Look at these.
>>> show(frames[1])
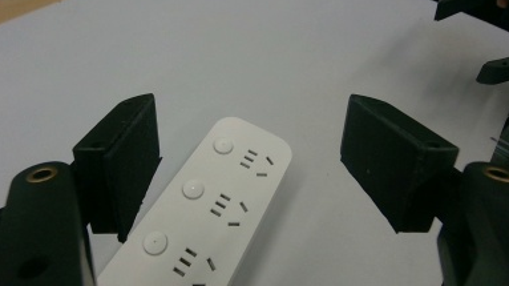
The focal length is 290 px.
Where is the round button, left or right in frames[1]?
Left
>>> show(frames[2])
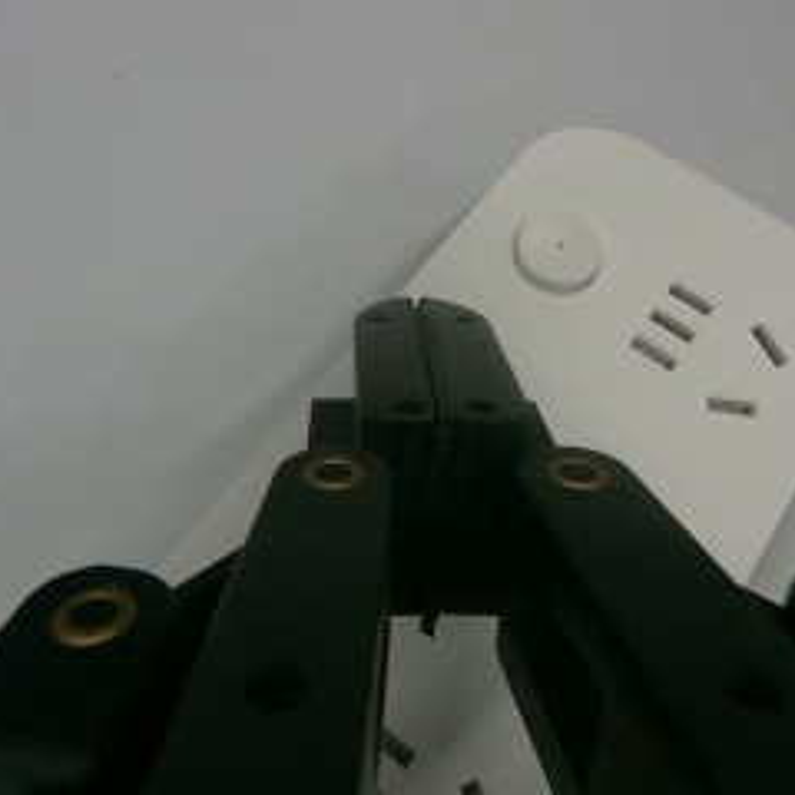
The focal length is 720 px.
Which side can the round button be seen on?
Right
